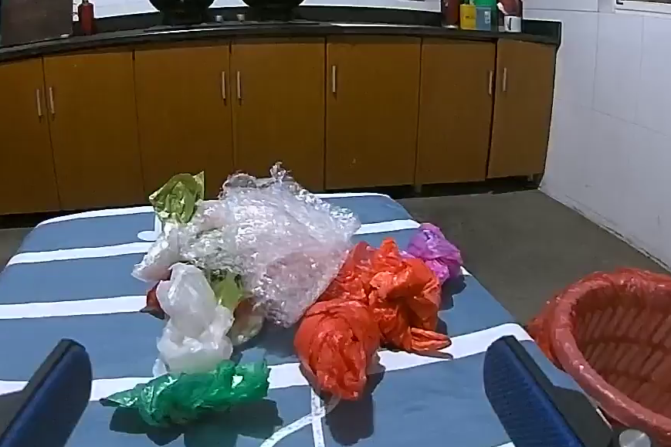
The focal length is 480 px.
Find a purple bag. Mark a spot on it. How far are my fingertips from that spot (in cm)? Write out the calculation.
Where the fingertips would meet: at (290, 338), depth ≈ 13.1 cm
Purple bag: at (437, 250), depth ≈ 45.7 cm
Forward = object depth - fingertip depth = 45.7 - 13.1 = 32.6 cm
Right of the fingertips ≈ 14.6 cm
Down from the fingertips ≈ 0.1 cm
Distance = √(forward² + right² + down²) = √(32.6² + 14.6² + 0.1²) = 35.7 cm
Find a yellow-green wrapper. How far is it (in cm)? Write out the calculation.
Position in the image: (178, 192)
Edge pixels: (158, 216), (204, 182)
Apparent span = √((204 - 158)² + (216 - 182)²) = 57 px
True span ≈ 6.3 cm
Depth = focal length · true span / apparent span = 480 · 6.3 / 57 = 53.1 cm
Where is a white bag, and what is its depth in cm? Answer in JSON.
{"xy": [195, 320], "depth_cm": 34.1}
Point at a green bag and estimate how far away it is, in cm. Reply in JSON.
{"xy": [190, 393], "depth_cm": 29.5}
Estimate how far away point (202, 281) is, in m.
0.36
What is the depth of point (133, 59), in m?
1.68
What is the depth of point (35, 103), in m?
1.66
